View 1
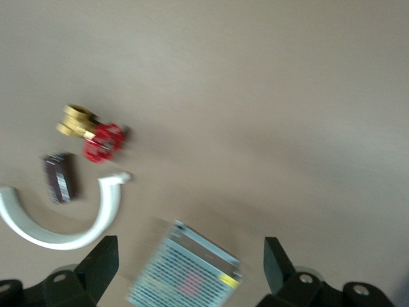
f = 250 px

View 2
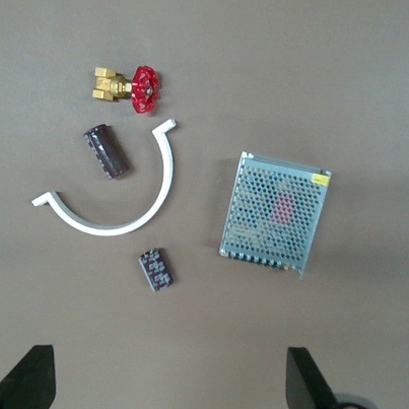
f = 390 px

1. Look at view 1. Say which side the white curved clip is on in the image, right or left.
Left.
